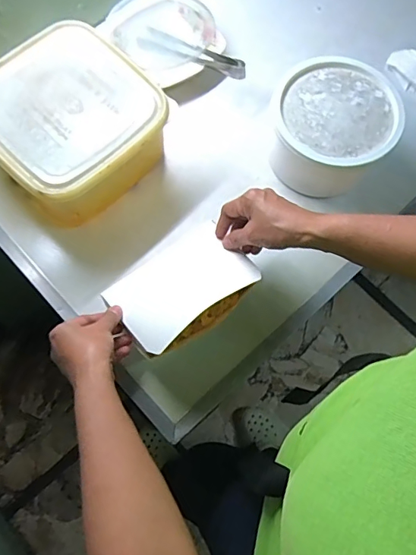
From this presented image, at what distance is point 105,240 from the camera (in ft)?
2.11

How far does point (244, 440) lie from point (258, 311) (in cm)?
67.8

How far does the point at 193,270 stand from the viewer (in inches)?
22.83

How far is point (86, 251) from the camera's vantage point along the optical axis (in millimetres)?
634

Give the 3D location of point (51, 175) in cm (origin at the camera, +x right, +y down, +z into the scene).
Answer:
(-18.8, -12.2, 54.5)

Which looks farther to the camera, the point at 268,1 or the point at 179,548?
the point at 268,1

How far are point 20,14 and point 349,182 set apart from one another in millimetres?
531

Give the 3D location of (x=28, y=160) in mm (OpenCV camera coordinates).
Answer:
(-217, -141, 549)

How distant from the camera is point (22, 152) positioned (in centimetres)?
55.1

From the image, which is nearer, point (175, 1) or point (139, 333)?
point (139, 333)

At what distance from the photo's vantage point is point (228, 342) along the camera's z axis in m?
0.58

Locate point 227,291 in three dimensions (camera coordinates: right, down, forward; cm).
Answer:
(2.2, 1.6, 53.1)

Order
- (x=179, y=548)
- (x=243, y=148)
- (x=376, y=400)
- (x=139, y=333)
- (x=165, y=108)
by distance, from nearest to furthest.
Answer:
(x=376, y=400), (x=179, y=548), (x=139, y=333), (x=165, y=108), (x=243, y=148)

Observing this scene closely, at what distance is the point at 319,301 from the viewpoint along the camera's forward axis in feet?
1.99

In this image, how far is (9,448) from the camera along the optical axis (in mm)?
1199

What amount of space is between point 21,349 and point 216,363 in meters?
0.89

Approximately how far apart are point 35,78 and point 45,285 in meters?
0.27

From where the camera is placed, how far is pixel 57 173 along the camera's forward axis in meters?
0.55

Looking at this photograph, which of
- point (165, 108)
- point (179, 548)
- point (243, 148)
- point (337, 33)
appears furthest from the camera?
point (337, 33)

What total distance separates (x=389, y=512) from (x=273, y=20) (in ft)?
2.77

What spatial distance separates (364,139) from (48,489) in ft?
3.68

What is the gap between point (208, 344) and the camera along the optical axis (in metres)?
0.58

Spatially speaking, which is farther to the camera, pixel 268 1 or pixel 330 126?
pixel 268 1
